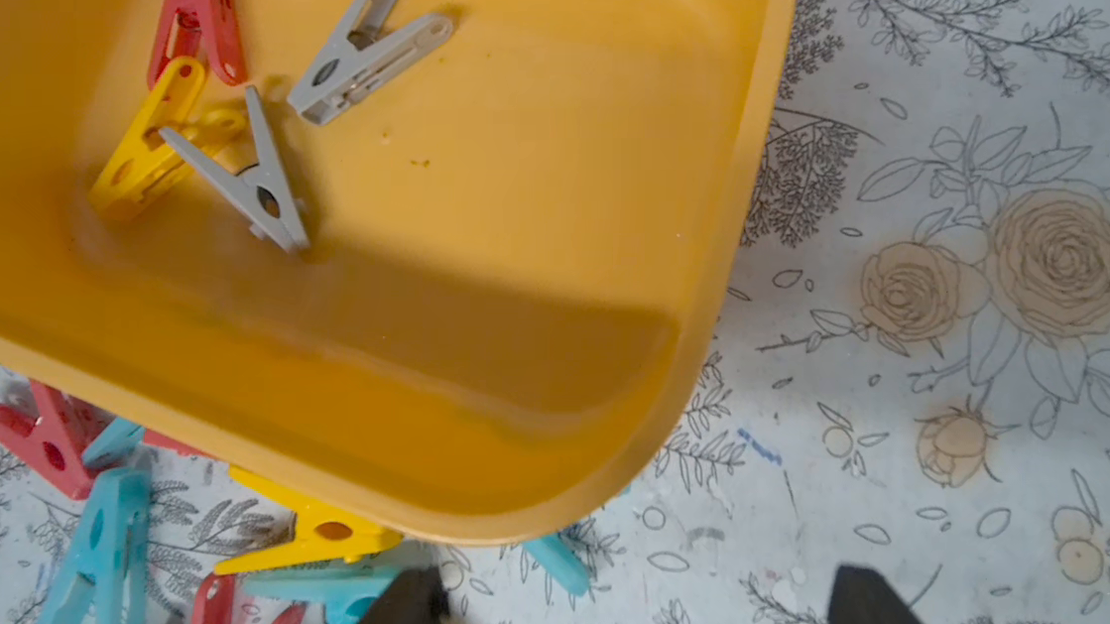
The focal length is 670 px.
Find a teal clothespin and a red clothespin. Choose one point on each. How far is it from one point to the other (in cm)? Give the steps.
Teal clothespin: pixel (105, 561), depth ≈ 20.3 cm
Red clothespin: pixel (198, 29), depth ≈ 23.6 cm
Offset across the image ≈ 16.1 cm
Depth offset = 23.6 − 20.3 = 3.3 cm
Distance = √(offset across the image² + depth offset²) = √(16.1² + 3.3²) = 16.4 cm
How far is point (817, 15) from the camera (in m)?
0.208
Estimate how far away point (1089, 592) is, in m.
0.170
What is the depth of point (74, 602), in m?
0.209
